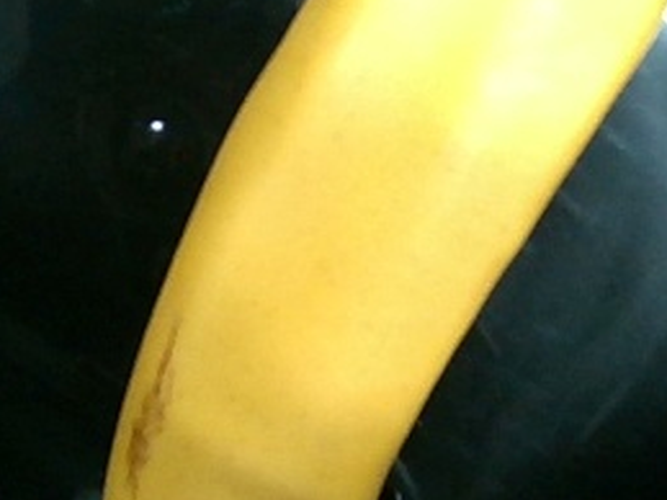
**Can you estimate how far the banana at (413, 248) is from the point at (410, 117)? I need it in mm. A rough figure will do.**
Around 14 millimeters

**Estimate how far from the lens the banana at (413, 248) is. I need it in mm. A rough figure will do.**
Around 107 millimeters

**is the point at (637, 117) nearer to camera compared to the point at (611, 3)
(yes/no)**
No

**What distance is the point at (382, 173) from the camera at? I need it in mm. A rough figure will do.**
Around 105 millimeters

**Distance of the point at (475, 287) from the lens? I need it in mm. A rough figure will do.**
Around 112 millimeters

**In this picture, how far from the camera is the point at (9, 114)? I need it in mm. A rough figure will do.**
Around 177 millimeters

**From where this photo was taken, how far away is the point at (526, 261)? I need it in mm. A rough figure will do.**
Around 183 millimeters

